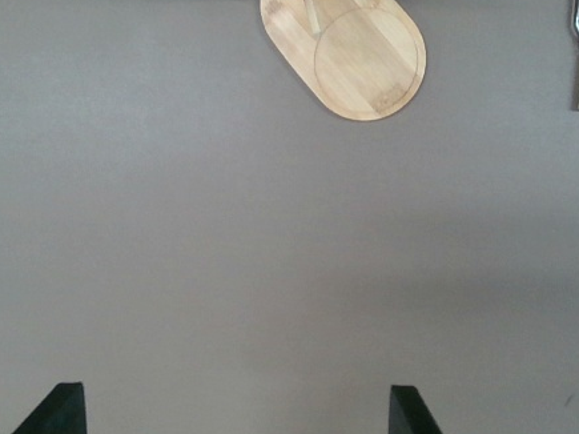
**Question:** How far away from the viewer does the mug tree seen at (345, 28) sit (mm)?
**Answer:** 600 mm

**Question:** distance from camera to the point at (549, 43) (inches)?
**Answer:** 23.9 in

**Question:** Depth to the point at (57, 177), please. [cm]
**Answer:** 63.7 cm

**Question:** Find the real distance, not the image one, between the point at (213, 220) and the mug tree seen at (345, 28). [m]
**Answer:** 0.276 m

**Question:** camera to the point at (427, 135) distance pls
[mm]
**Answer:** 623 mm

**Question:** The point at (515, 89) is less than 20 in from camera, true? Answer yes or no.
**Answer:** No

